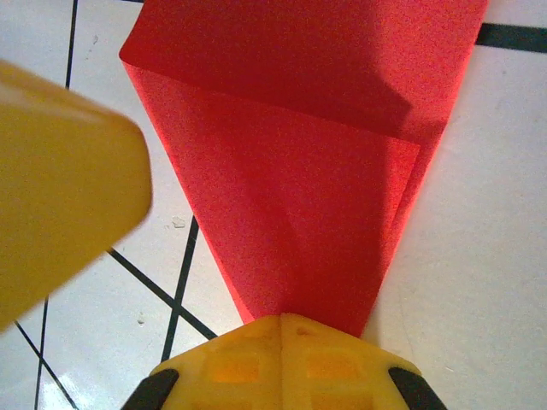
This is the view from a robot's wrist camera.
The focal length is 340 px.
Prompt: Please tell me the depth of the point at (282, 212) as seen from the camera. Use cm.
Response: about 8.7 cm

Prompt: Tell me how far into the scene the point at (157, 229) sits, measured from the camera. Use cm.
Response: about 12.6 cm

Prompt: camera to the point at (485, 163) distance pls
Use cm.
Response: about 6.5 cm

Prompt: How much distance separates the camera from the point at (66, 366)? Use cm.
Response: about 18.2 cm

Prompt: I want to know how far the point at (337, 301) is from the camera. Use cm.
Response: about 8.3 cm

